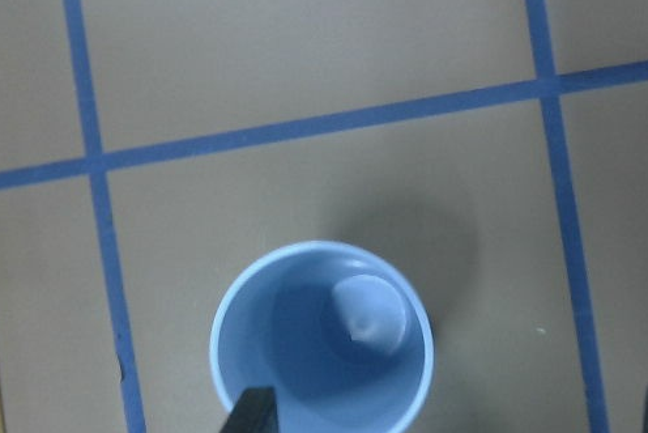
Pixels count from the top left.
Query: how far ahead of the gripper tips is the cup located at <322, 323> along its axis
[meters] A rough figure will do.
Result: Around 0.15 meters to go.
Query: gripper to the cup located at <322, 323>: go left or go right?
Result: Left, as far as I can tell.
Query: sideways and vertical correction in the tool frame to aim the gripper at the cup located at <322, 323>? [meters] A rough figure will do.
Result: You'd move 0.06 meters left and 0.03 meters down.
